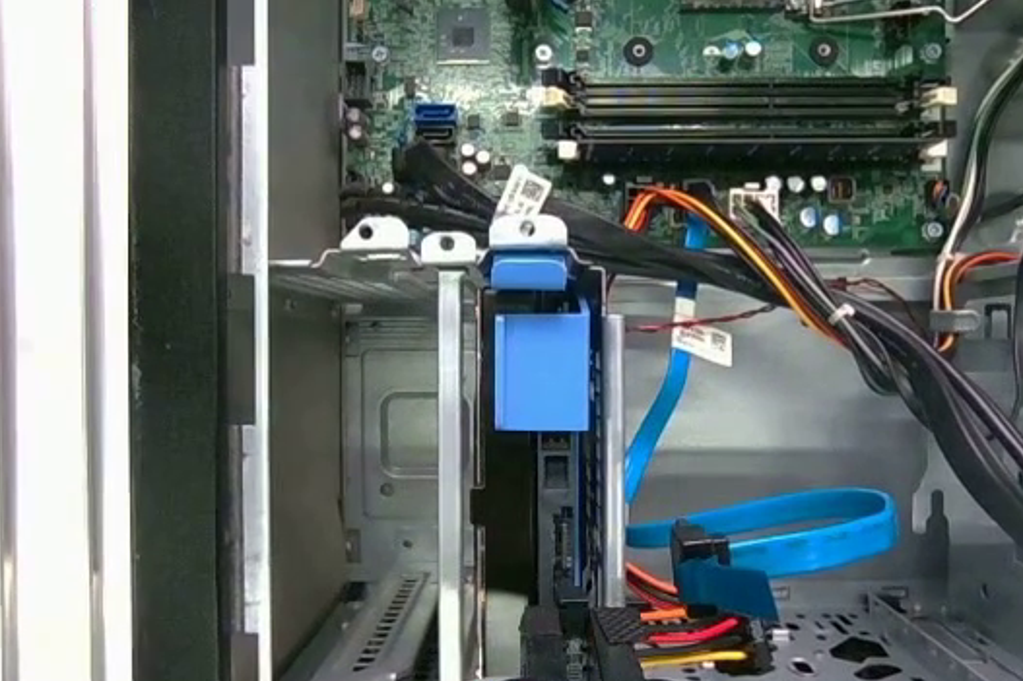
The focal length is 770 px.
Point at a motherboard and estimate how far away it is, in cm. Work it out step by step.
Position in the image: (602, 32)
Opposite edges: (348, 61), (948, 61)
Span in the image = 948 - 348 = 600 px
Actual span ~ 24.4 cm
Distance = focal length * actual span / span in the image = 770 * 24.4 / 600 = 31.3 cm
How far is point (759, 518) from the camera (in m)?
0.212
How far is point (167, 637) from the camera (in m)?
0.157
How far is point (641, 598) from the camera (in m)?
0.228
